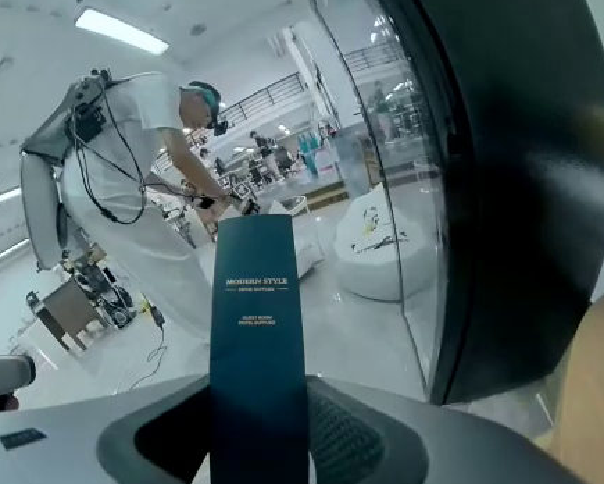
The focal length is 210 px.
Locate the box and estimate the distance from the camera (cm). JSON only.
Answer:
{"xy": [258, 373], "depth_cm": 8.4}

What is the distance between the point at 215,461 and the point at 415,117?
371 mm

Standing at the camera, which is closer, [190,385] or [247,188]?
[190,385]

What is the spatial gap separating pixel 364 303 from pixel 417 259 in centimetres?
51.6

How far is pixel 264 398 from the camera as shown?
81 millimetres

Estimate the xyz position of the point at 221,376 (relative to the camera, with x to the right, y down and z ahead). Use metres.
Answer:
(-0.037, 0.063, 0.081)

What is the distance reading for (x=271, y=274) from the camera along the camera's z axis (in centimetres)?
10.2

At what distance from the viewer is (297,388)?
86mm

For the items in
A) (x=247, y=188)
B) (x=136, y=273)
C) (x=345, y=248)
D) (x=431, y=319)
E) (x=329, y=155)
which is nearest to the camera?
(x=431, y=319)

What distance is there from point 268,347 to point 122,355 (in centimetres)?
184.2

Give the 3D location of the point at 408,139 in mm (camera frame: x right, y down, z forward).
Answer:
(162, -155, 301)

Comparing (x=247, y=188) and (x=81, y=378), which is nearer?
(x=81, y=378)

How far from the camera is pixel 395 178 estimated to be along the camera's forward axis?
45.7cm

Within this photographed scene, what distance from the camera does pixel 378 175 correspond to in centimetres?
201.7

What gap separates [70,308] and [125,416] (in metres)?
2.746

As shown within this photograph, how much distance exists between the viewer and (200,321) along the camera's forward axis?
80.2 cm

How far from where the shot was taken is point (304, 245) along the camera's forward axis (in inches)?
49.17

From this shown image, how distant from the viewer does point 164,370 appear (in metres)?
0.850
